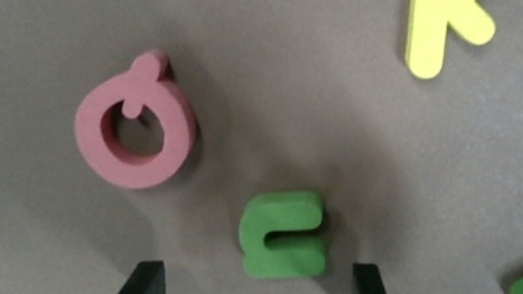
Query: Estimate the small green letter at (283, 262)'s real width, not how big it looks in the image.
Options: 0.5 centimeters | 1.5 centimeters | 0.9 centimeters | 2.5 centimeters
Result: 2.5 centimeters
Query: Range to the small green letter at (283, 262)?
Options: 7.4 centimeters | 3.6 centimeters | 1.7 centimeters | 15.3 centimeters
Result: 15.3 centimeters
